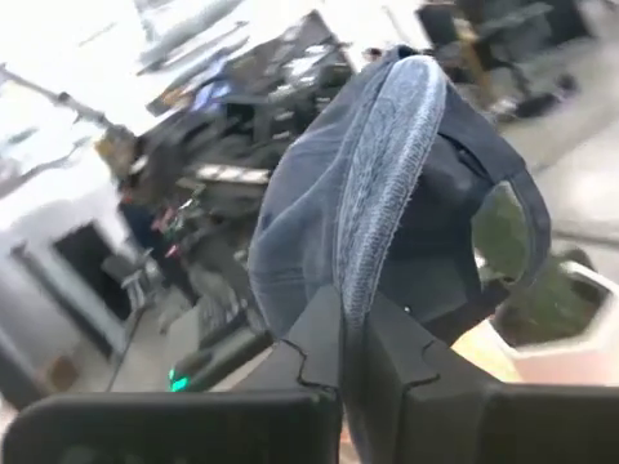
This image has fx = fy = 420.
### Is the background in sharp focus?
No, the background is quite blurry.

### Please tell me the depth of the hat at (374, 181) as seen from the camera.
~100 mm

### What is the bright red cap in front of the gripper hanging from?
The cap is dark blue-grey, not red.

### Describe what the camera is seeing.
A dark blue-grey cap is held up close at the gripper's dark fingers, with the opening of its back strap visible on the right. Behind it is a blurry, tilted view of a bright indoor space with a cluster of dark equipment. Something green in a pale container is partly visible at the right.

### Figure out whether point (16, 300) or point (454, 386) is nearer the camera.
point (454, 386)

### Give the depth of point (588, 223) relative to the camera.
~2356 mm

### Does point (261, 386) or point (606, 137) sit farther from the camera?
point (606, 137)

